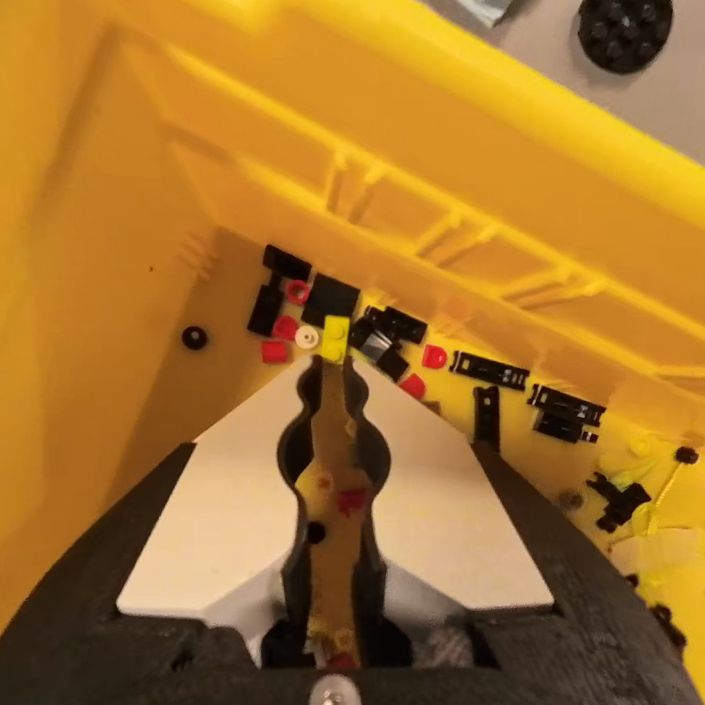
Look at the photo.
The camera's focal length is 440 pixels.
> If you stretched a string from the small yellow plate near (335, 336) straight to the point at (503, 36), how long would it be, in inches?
4.6 inches.
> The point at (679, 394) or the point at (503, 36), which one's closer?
The point at (679, 394).
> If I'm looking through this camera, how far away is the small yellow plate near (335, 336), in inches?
5.9 inches.
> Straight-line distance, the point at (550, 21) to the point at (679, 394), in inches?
5.3 inches.
